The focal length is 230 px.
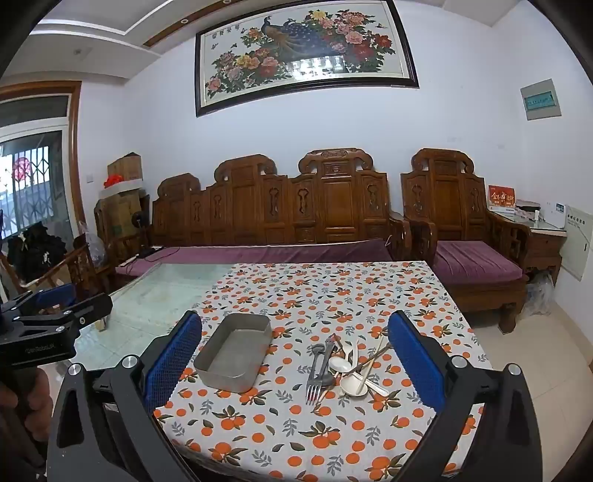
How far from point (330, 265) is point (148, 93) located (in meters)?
2.526

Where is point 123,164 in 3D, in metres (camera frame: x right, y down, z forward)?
(-1.725, -0.866, 1.689)

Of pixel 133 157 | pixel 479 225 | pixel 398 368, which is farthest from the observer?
pixel 133 157

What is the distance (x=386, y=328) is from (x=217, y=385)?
0.417 metres

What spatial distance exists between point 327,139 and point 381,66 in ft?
2.472

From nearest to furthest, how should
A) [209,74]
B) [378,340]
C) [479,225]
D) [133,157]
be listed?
[378,340] → [479,225] → [209,74] → [133,157]

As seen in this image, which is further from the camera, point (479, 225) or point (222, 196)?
point (222, 196)

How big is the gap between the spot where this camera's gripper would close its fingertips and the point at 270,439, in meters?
0.314

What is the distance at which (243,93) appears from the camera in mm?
1475

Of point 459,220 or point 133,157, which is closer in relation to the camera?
point 459,220

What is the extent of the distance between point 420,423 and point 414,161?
1.557 metres

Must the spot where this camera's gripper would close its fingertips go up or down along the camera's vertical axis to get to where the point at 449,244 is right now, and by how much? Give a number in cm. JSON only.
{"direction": "up", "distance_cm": 7.7}

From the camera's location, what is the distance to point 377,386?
0.354 meters

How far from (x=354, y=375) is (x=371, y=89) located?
1711 millimetres

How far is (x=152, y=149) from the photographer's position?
71.90 inches

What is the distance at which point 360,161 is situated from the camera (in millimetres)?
1461

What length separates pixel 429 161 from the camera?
1310mm

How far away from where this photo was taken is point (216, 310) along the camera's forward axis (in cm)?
68.3

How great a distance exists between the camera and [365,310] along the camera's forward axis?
608 millimetres

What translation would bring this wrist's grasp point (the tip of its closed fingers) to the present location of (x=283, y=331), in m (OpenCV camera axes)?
(-0.032, 0.173, 0.434)

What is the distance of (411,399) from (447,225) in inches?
55.49

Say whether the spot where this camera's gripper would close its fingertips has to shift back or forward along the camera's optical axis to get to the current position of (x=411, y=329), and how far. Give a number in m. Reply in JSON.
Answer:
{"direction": "back", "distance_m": 0.036}

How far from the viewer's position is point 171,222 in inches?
74.59

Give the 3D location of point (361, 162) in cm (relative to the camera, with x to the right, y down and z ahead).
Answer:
(46.3, -60.9, 145.8)

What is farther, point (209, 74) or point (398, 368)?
point (209, 74)

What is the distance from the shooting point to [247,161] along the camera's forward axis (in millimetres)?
1635

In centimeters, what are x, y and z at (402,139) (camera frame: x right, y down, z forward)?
(75.5, -77.8, 134.7)
